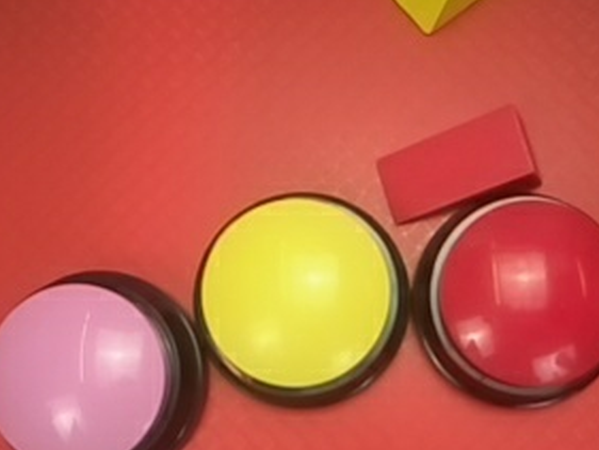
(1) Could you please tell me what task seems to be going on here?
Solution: It may be a task of pressing buttons or moving blocks, though no action is clearly under way.
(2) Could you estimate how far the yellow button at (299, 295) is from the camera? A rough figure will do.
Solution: approximately 0.26m
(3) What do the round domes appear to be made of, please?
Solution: They appear to be made of smooth, shiny plastic.
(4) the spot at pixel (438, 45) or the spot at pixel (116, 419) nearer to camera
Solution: the spot at pixel (116, 419)
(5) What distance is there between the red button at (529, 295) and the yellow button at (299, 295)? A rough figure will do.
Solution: approximately 0.09m
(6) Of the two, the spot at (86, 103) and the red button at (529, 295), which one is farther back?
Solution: the spot at (86, 103)
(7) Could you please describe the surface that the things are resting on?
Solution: They are resting on a flat, reddish surface with a faint texture.
